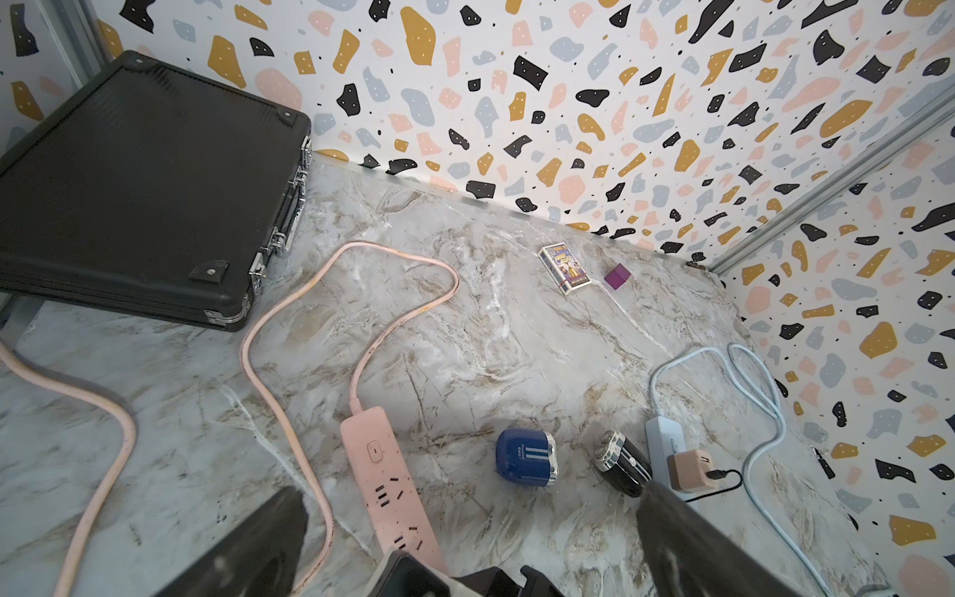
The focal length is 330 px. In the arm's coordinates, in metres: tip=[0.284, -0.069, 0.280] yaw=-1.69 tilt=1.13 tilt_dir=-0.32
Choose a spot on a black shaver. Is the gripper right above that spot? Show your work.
Black shaver: pixel (620, 466)
Spot straight below the gripper: (355, 547)
Gap right in the picture: about 0.293 m
Gap up in the picture: about 0.079 m
Picture right, in the arm's axes = (cos(yaw), sin(yaw)) = (cos(-1.69), sin(-1.69)) = (-0.119, -0.993)
Picture up, in the arm's axes = (-sin(yaw), cos(yaw)) = (0.993, -0.119)
Move = gap right * picture right + gap up * picture up = 0.293 * (-0.119, -0.993) + 0.079 * (0.993, -0.119) = (0.044, -0.300) m
New position = tip + move = (0.284, -0.069) + (0.044, -0.300) = (0.328, -0.369) m
Distance to move = sqrt(0.044^2 + (-0.300)^2) = 0.303 m
Lined up (within 0.02 m)? 0.303 >= 0.02, so no
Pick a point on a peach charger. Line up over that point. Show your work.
Peach charger: pixel (688, 471)
Spot straight below the gripper: (355, 547)
Gap right in the picture: about 0.373 m
Gap up in the picture: about 0.075 m
Picture right, in the arm's axes = (cos(yaw), sin(yaw)) = (cos(-1.69), sin(-1.69)) = (-0.119, -0.993)
Picture up, in the arm's axes = (-sin(yaw), cos(yaw)) = (0.993, -0.119)
Move = gap right * picture right + gap up * picture up = 0.373 * (-0.119, -0.993) + 0.075 * (0.993, -0.119) = (0.030, -0.379) m
New position = tip + move = (0.284, -0.069) + (0.030, -0.379) = (0.314, -0.448) m
Distance to move = sqrt(0.030^2 + (-0.379)^2) = 0.380 m
Lined up already (within 0.02 m)? 0.380 >= 0.02, so no
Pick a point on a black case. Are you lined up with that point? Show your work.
Black case: pixel (140, 196)
Spot straight below the gripper: (355, 547)
Gap right in the picture: about -0.250 m
Gap up in the picture: about 0.248 m
Picture right, in the arm's axes = (cos(yaw), sin(yaw)) = (cos(-1.69), sin(-1.69)) = (-0.119, -0.993)
Picture up, in the arm's axes = (-sin(yaw), cos(yaw)) = (0.993, -0.119)
Move = gap right * picture right + gap up * picture up = -0.250 * (-0.119, -0.993) + 0.248 * (0.993, -0.119) = (0.276, 0.219) m
New position = tip + move = (0.284, -0.069) + (0.276, 0.219) = (0.560, 0.150) m
Distance to move = sqrt(0.276^2 + 0.219^2) = 0.352 m
Lined up (within 0.02 m)? 0.352 >= 0.02, so no
